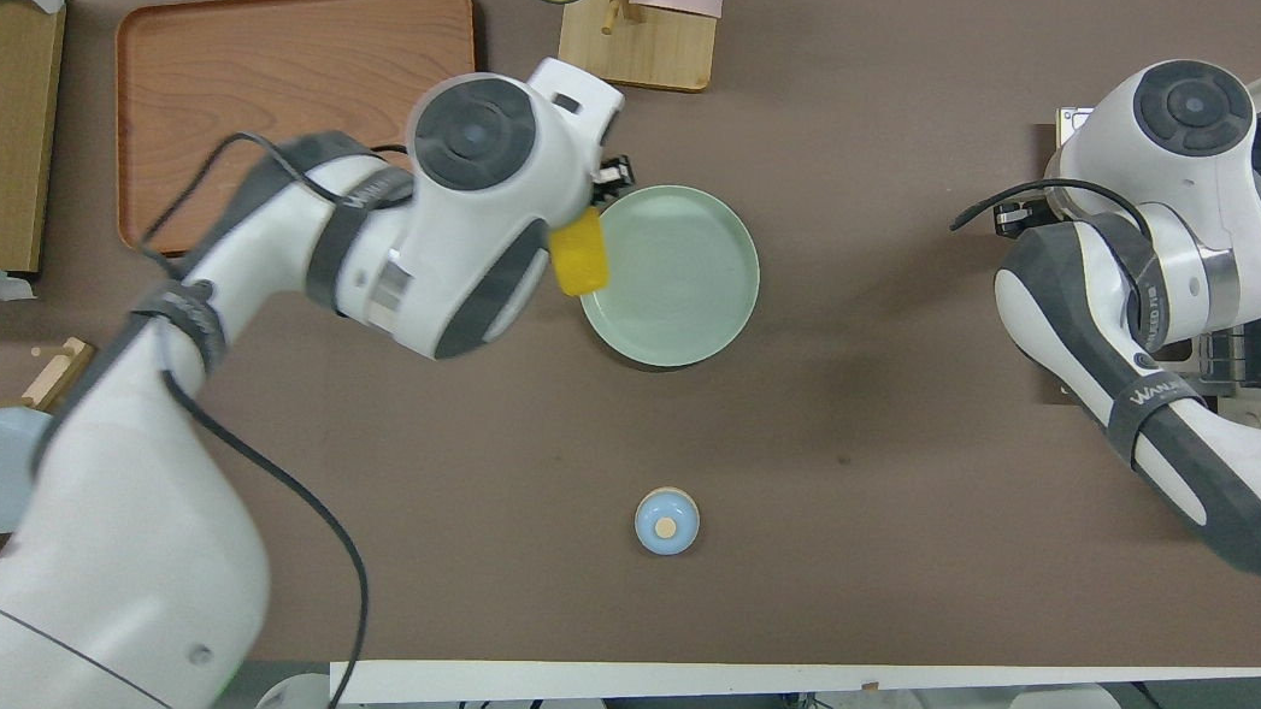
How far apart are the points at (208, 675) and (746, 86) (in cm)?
69.3
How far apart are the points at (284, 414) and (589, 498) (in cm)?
32.0
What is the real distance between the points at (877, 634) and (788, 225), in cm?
41.8
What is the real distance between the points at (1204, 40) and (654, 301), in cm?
64.8
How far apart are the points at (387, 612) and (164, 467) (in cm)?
50.9
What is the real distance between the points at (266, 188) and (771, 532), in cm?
57.5
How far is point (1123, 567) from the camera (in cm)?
82.2
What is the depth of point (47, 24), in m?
0.86
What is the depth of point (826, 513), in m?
0.84
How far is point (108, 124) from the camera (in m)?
0.86
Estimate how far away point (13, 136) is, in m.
0.85
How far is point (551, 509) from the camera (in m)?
0.83
